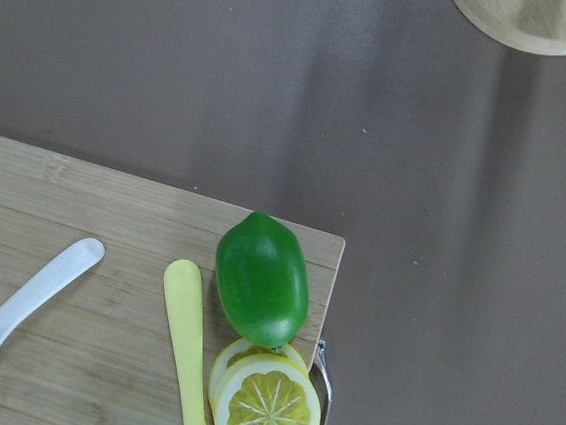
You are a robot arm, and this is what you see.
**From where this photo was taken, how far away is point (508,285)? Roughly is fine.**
295 millimeters

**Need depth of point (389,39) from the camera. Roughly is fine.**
311 millimeters

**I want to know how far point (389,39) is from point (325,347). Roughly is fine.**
209 millimeters

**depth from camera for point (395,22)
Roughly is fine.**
312 millimeters

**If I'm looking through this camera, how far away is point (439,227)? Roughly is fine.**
298 millimeters

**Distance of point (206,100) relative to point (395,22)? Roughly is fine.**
140 millimeters

